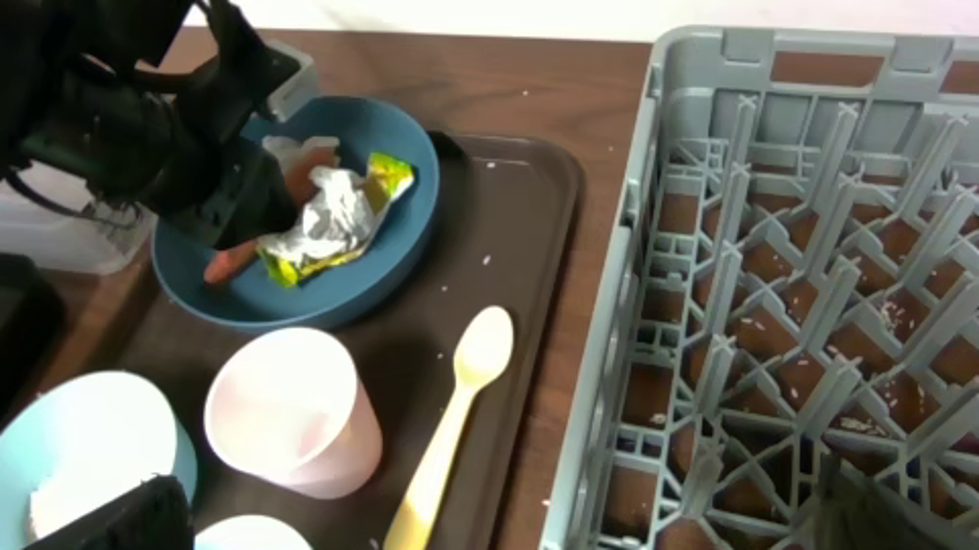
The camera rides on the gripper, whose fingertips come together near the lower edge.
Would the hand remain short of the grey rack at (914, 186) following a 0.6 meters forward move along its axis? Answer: no
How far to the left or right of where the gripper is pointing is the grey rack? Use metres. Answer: 0.261 to the right
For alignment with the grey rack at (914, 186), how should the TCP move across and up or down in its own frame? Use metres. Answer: 0.261 to the right, 0.041 down
